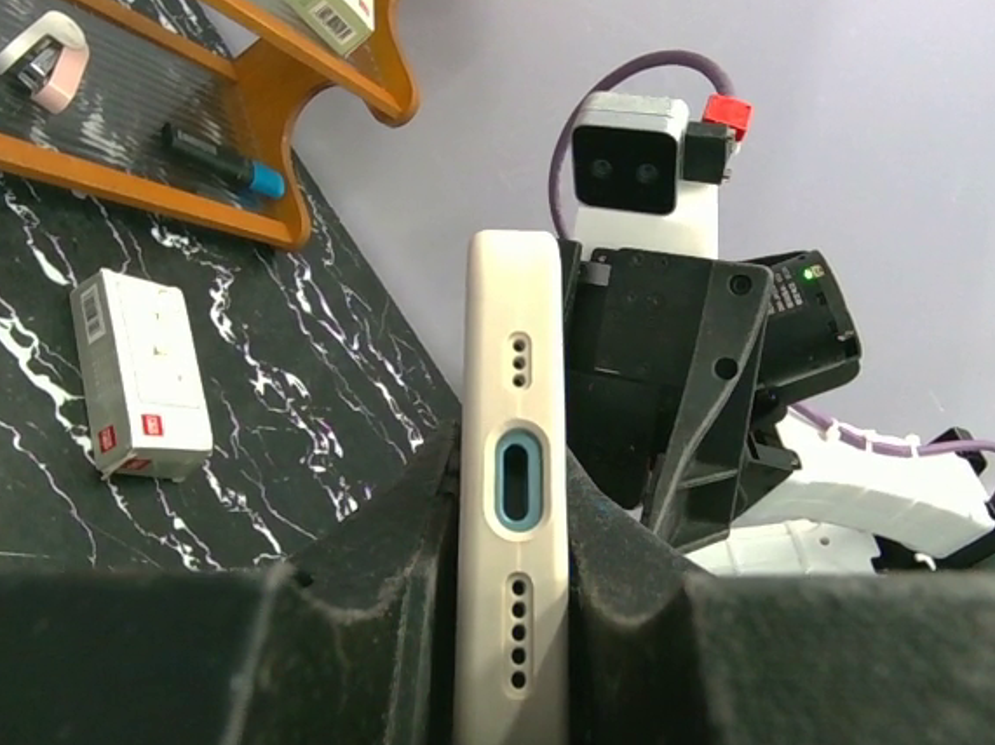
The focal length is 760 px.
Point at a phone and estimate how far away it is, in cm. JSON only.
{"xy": [511, 709], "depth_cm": 7.8}
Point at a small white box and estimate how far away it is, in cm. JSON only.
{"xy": [131, 324], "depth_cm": 42.6}
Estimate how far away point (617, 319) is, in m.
0.282
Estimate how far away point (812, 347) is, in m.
0.349
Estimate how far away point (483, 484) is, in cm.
8.9
